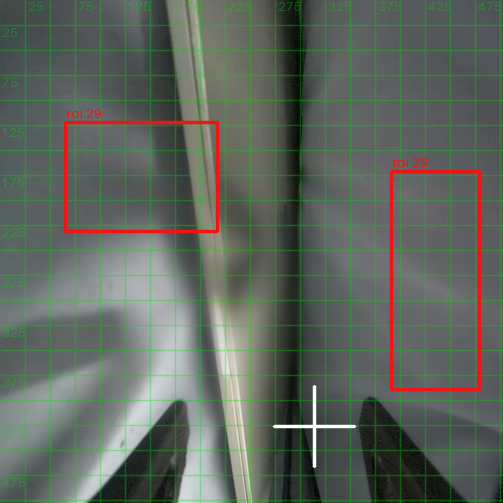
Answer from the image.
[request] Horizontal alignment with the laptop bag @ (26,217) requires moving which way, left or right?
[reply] left
